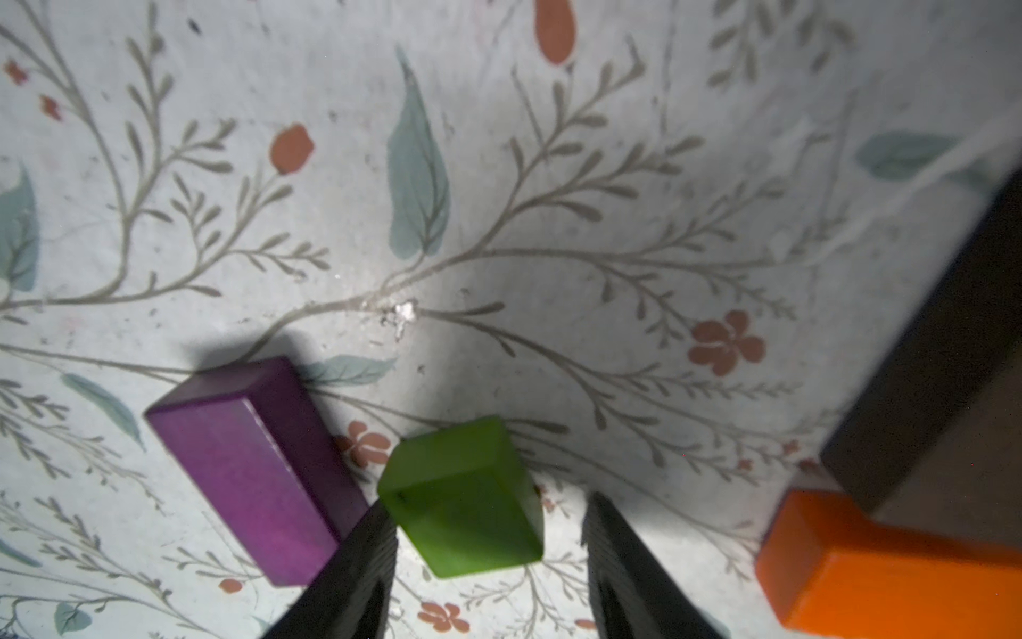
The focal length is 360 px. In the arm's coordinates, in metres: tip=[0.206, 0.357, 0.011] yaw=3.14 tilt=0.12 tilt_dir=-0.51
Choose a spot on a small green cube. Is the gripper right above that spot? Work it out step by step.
Small green cube: at (462, 495)
Spot straight below the gripper: (498, 518)
Gap right in the picture ≈ -0.007 m
Gap up in the picture ≈ 0.018 m
Picture right, in the arm's axes = (cos(yaw), sin(yaw)) = (cos(3.14), sin(3.14)) = (-1.000, 0.002)
Picture up, in the arm's axes = (-sin(yaw), cos(yaw)) = (-0.002, -1.000)
Move = gap right × picture right + gap up × picture up = -0.007 × (-1.000, 0.002) + 0.018 × (-0.002, -1.000) = (0.007, -0.018) m
Goal = tip + move = (0.206, 0.357) + (0.007, -0.018) = (0.213, 0.339) m
Distance to move = √(0.007² + (-0.018)²) = 0.019 m
Lined up (within 0.02 m)? 0.019 < 0.02, so yes
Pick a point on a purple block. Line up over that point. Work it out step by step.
Purple block: at (250, 470)
Spot straight below the gripper: (498, 518)
Gap right in the picture ≈ -0.055 m
Gap up in the picture ≈ 0.022 m
Picture right, in the arm's axes = (cos(yaw), sin(yaw)) = (cos(3.14), sin(3.14)) = (-1.000, 0.002)
Picture up, in the arm's axes = (-sin(yaw), cos(yaw)) = (-0.002, -1.000)
Move = gap right × picture right + gap up × picture up = -0.055 × (-1.000, 0.002) + 0.022 × (-0.002, -1.000) = (0.055, -0.022) m
Goal = tip + move = (0.206, 0.357) + (0.055, -0.022) = (0.261, 0.335) m
Distance to move = √(0.055² + (-0.022)²) = 0.059 m
Lined up already (within 0.02 m)? 0.059 ≥ 0.02, so no
